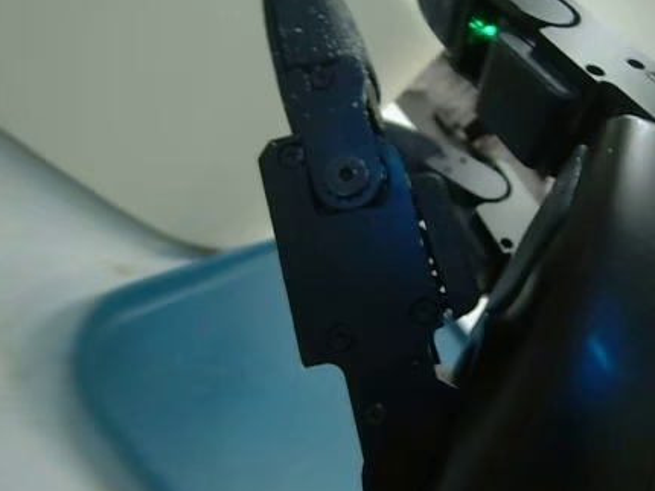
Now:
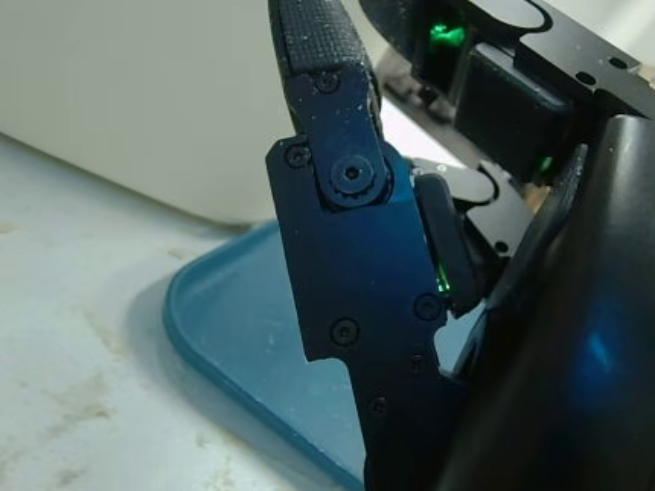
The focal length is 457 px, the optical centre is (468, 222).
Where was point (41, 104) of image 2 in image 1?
[18, 88]
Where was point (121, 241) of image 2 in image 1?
[64, 246]
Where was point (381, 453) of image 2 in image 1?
on the gripper
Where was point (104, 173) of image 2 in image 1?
[70, 169]
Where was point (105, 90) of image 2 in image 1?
[85, 86]
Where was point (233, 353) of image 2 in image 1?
[144, 399]
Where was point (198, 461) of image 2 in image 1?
out of view
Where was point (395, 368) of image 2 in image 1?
on the gripper
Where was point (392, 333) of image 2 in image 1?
on the gripper
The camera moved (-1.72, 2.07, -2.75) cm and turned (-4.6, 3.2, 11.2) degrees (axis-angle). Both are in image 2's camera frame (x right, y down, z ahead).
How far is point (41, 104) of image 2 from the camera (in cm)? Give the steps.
In image 1: (18, 88)
Lens distortion: too large to triangulate
Estimated depth ≈ 19.8 cm
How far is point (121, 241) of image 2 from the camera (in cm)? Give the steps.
In image 1: (64, 246)
Lens distortion: small
With the camera's turn undone = (64, 246) rotated by (4.6, -3.2, -11.2) degrees = (29, 294)
Shift in x = 29 - 121 = -92 px
Pixels from centre = 29 - 468 = -439 px
Depth = (focal length · move right - pixels from centre · move ahead) / shift = (457 · (-1.72) - (-439) · (-2.75)) / (-92) = (-786.04 - 1207.25) / (-92) = -1993.29 / (-92) = 21.7 cm
